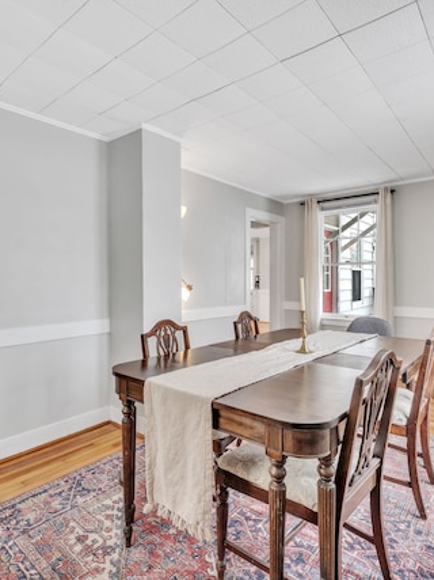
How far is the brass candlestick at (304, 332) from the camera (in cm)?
220.1
